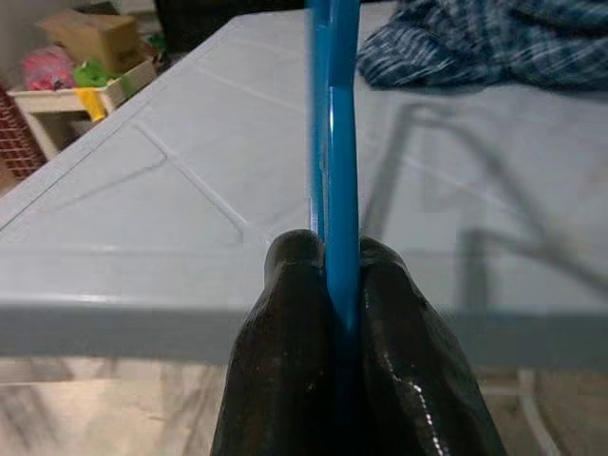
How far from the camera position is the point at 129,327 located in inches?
6.43

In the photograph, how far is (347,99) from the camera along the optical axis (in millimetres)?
85

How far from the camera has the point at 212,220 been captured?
0.668 ft

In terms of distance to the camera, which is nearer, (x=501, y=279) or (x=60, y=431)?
(x=501, y=279)

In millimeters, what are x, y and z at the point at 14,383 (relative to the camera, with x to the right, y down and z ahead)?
(-742, 397, 975)

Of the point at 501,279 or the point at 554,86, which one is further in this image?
the point at 554,86

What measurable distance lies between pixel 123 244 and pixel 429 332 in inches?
6.88

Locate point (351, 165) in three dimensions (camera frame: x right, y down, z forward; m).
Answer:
(0.009, -0.013, 0.079)

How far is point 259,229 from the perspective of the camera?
0.640 feet

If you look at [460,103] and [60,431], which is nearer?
[460,103]

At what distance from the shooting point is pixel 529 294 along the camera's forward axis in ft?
0.485

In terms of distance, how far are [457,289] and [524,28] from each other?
0.265 m

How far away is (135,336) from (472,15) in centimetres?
35.4

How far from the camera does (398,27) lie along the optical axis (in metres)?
0.364

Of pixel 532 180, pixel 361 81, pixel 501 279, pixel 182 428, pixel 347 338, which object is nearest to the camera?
pixel 347 338

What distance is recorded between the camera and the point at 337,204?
75 mm

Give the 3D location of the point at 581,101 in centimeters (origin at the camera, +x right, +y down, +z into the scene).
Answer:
(20.7, -9.5, 28.7)

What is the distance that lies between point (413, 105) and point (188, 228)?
8.09 inches

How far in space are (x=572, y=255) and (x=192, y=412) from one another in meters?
0.899

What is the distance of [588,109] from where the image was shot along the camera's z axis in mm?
276

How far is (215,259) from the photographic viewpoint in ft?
0.587

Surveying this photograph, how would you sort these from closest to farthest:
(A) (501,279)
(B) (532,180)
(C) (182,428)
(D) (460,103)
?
(A) (501,279) < (B) (532,180) < (D) (460,103) < (C) (182,428)

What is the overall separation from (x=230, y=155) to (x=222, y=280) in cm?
12.1
